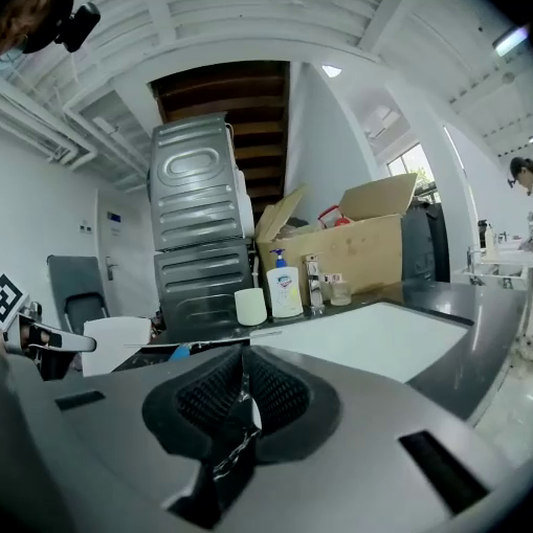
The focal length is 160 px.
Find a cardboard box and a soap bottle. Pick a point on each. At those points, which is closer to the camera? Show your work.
Cardboard box: pixel (362, 248), depth ≈ 49.7 cm
Soap bottle: pixel (283, 279), depth ≈ 44.5 cm
Comparison: 44.5 < 49.7
Answer: soap bottle
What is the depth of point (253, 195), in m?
2.159
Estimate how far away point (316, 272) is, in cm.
47.4
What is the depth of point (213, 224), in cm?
79.4
